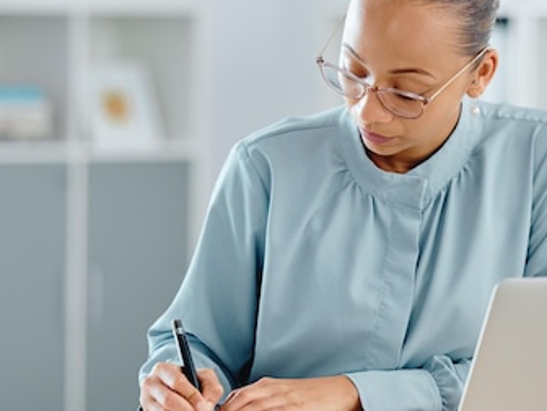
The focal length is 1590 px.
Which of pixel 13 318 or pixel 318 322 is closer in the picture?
pixel 318 322

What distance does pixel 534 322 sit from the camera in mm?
1616

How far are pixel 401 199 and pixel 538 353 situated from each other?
0.52 meters

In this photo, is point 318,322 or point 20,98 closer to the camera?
point 318,322

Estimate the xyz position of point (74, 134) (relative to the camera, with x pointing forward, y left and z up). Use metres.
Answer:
(4.88, 0.61, 0.22)

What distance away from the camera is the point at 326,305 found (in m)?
2.11

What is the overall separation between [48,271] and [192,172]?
56 cm

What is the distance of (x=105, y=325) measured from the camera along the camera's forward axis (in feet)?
16.0

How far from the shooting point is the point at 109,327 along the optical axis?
4875mm

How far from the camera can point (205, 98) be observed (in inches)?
196

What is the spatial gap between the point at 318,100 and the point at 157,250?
0.77 metres

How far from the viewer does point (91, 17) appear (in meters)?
5.03

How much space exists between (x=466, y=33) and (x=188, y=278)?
1.62 feet

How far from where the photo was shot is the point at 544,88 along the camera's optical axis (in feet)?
14.5

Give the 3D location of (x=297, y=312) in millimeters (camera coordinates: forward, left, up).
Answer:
(2118, -31, -142)

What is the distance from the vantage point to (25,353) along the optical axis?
4.79 m

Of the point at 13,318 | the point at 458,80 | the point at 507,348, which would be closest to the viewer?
the point at 507,348

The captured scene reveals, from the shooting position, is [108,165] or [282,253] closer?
[282,253]

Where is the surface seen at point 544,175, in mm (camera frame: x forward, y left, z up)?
(2169, -368, 41)

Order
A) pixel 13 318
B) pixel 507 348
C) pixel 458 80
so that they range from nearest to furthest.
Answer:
pixel 507 348 < pixel 458 80 < pixel 13 318

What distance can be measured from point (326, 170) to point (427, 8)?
0.28 meters

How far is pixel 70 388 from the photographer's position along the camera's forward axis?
4.84 meters

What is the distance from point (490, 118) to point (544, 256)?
206 mm
